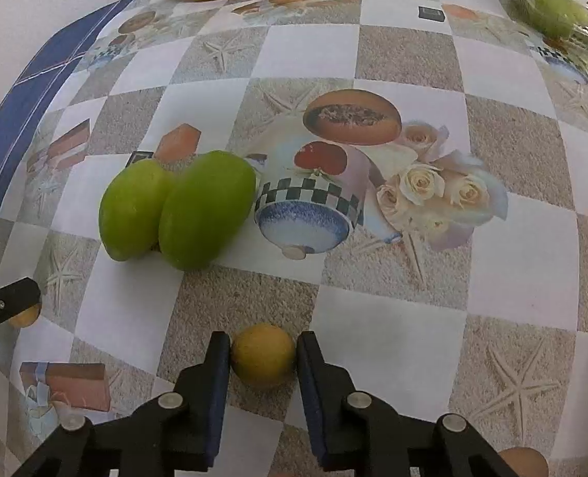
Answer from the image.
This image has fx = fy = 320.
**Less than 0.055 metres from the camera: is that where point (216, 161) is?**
nope

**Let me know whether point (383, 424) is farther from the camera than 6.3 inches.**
nope

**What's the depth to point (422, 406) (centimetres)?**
Looks like 11.0 centimetres.

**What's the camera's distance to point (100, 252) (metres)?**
That's 0.167 metres.

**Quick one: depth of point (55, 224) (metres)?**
Maybe 0.185 metres.

